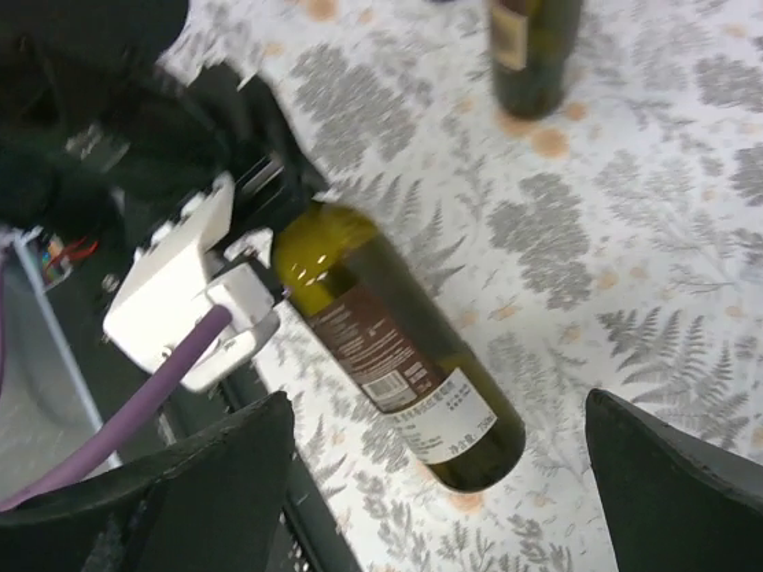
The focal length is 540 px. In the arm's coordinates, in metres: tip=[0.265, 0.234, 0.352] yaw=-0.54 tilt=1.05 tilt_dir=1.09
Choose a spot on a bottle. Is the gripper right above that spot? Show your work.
Bottle: at (357, 294)
Going straight down, the gripper lands at: (473, 420)
Error right in the image ≈ -0.062 m
Error up in the image ≈ 0.070 m
Image right, in the arm's axes = (cos(yaw), sin(yaw)) = (cos(-0.54), sin(-0.54)) = (0.858, -0.514)
Image up, in the arm's axes = (-sin(yaw), cos(yaw)) = (0.514, 0.858)
Move = error right × image right + error up × image up = -0.062 × (0.858, -0.514) + 0.070 × (0.514, 0.858) = (-0.017, 0.092) m
Goal = tip + move = (0.265, 0.234) + (-0.017, 0.092) = (0.248, 0.326) m
Distance to move = √((-0.017)² + 0.092²) = 0.094 m
Lined up (within 0.02 m)? 0.094 ≥ 0.02, so no
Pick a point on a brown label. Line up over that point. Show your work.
Brown label: at (357, 328)
Going straight down, the gripper lands at: (473, 420)
Error right in the image ≈ -0.064 m
Error up in the image ≈ 0.052 m
Image right, in the arm's axes = (cos(yaw), sin(yaw)) = (cos(-0.54), sin(-0.54)) = (0.858, -0.514)
Image up, in the arm's axes = (-sin(yaw), cos(yaw)) = (0.514, 0.858)
Move = error right × image right + error up × image up = -0.064 × (0.858, -0.514) + 0.052 × (0.514, 0.858) = (-0.028, 0.078) m
Goal = tip + move = (0.265, 0.234) + (-0.028, 0.078) = (0.237, 0.312) m
Distance to move = √((-0.028)² + 0.078²) = 0.083 m
Already lined up (within 0.02 m)? 0.083 ≥ 0.02, so no
